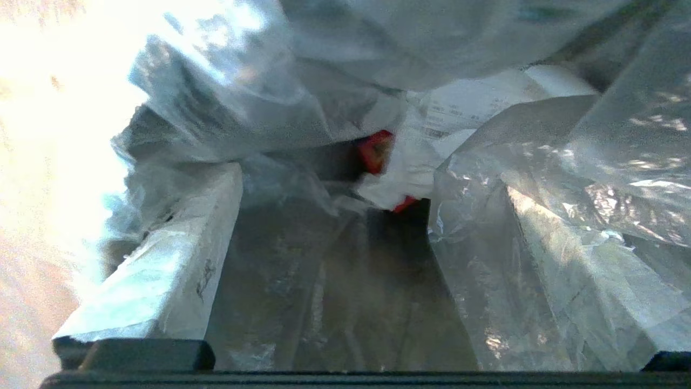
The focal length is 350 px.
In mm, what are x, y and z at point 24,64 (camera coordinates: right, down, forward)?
(-451, -185, 490)

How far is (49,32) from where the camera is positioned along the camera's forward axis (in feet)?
1.500

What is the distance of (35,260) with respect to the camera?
638 mm

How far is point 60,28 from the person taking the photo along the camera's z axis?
1.474 ft

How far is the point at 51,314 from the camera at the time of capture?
674 millimetres

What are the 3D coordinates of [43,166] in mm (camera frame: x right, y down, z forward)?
(-476, -47, 548)

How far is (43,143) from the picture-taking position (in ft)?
1.737

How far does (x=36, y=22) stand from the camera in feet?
1.505

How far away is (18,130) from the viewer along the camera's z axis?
1.766ft

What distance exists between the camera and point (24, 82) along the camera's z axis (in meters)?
0.502

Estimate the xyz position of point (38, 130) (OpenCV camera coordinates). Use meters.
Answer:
(-0.464, -0.099, 0.525)

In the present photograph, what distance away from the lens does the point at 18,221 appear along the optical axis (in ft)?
2.022
